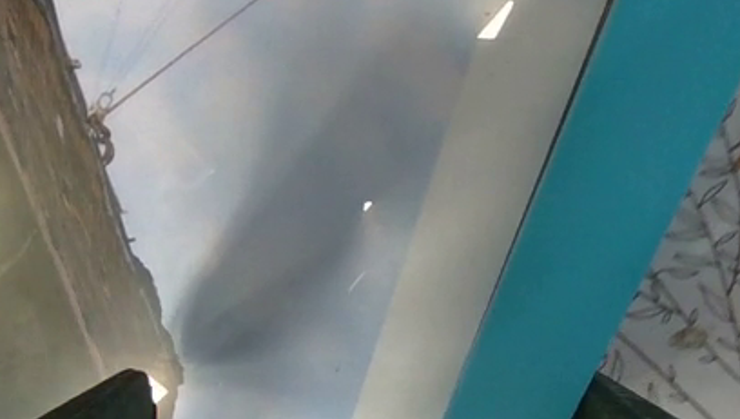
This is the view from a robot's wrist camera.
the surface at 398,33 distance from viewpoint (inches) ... 5.2
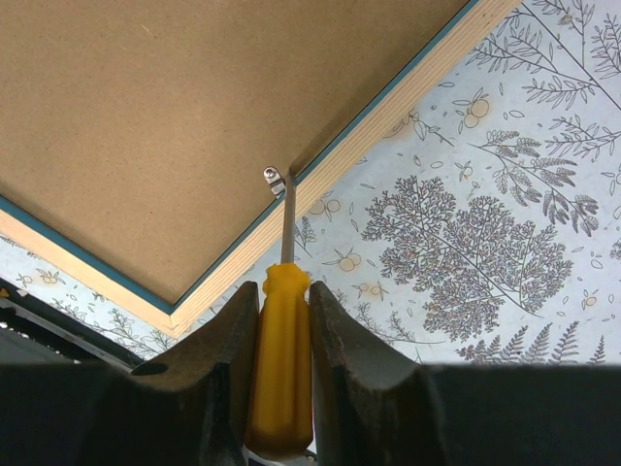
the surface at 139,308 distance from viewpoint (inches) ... 10.2
